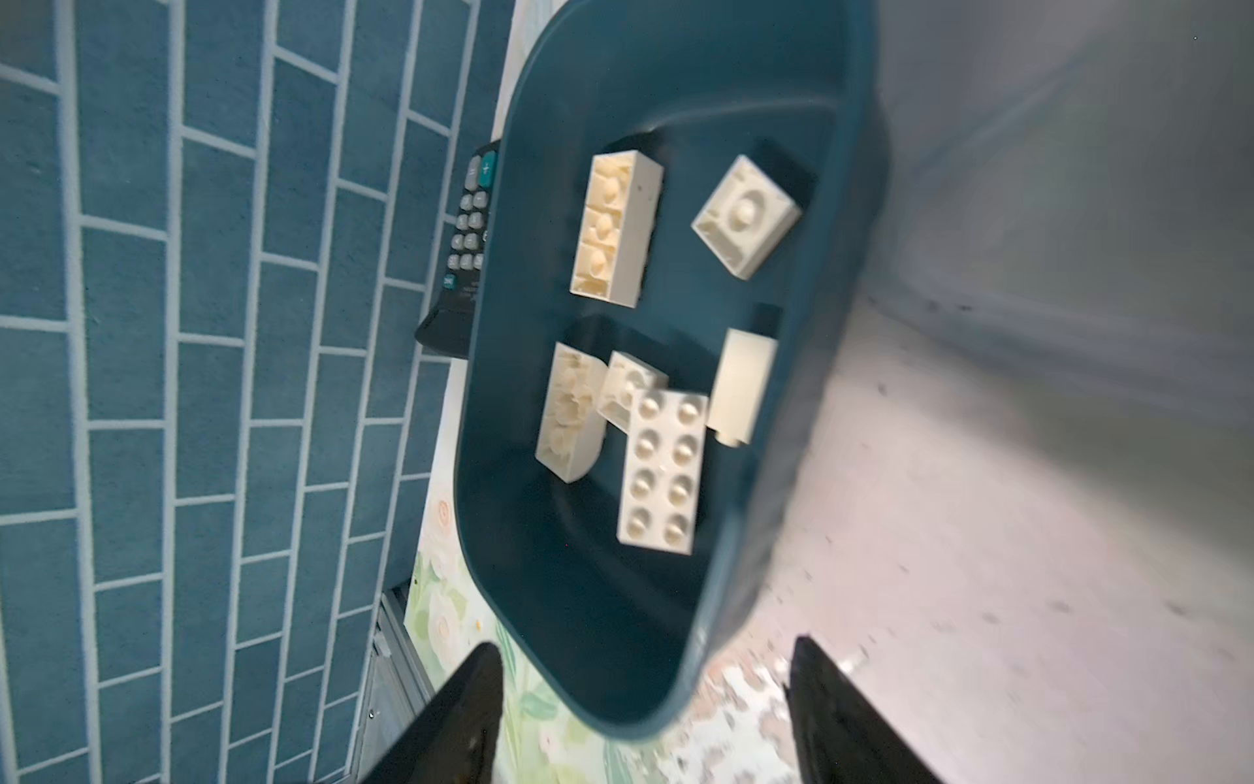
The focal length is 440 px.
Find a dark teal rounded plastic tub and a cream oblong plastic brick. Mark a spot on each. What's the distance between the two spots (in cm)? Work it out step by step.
Dark teal rounded plastic tub: pixel (694, 83), depth ≈ 18.8 cm
Cream oblong plastic brick: pixel (624, 181), depth ≈ 21.0 cm
Difference in the image plane ≈ 4.2 cm
Depth difference = 21.0 − 18.8 = 2.2 cm
Straight-line distance = √(difference in the image plane² + depth difference²) = √(4.2² + 2.2²) = 4.7 cm
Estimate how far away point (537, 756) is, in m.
0.289
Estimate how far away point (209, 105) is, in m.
0.267
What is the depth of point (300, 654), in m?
0.461
